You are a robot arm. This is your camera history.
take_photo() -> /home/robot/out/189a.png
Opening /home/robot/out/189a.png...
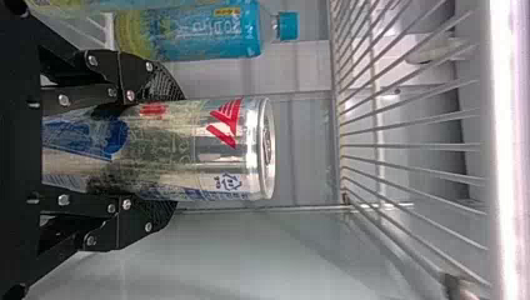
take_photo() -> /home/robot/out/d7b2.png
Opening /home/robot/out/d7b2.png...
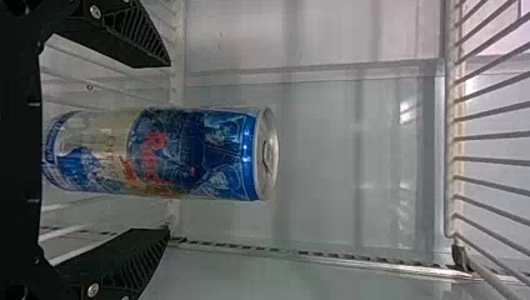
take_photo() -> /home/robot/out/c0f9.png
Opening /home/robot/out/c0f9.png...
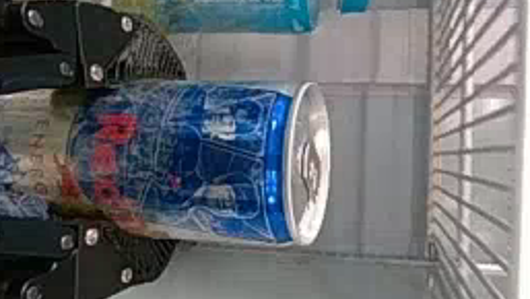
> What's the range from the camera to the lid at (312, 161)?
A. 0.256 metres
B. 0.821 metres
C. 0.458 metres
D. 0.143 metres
D. 0.143 metres
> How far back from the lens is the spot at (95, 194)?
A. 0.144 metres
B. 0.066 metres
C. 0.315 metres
A. 0.144 metres
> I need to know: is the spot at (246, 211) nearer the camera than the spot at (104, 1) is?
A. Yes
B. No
A. Yes
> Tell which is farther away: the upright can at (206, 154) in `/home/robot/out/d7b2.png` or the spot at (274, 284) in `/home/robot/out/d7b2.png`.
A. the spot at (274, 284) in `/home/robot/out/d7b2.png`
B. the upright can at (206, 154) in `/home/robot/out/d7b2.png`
A. the spot at (274, 284) in `/home/robot/out/d7b2.png`
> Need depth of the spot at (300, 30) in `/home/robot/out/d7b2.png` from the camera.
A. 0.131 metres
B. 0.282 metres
B. 0.282 metres
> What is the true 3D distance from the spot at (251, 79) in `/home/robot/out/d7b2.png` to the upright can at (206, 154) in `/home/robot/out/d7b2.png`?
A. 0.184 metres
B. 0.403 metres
A. 0.184 metres
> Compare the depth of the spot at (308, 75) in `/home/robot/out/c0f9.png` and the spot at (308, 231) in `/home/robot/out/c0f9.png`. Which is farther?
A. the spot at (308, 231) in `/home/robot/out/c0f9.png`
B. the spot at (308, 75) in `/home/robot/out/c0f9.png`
B. the spot at (308, 75) in `/home/robot/out/c0f9.png`
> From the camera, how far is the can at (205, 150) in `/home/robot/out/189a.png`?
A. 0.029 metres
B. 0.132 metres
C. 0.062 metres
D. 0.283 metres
B. 0.132 metres
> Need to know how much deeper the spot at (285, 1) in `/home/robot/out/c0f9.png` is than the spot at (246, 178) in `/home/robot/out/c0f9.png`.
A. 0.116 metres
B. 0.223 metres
B. 0.223 metres
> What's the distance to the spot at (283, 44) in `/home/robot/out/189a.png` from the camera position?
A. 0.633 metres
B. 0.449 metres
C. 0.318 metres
B. 0.449 metres
